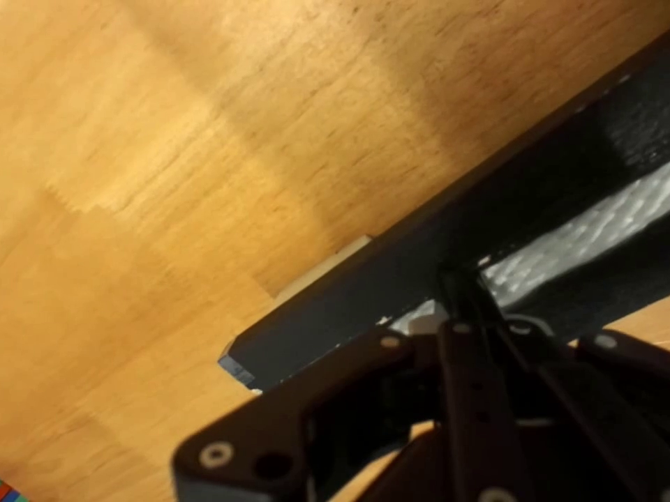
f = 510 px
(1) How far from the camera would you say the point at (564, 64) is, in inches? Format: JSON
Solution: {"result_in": 7.0}
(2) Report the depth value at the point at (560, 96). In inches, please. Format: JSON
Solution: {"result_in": 7.2}
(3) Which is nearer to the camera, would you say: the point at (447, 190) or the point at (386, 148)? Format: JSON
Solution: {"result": "point at (447, 190)"}
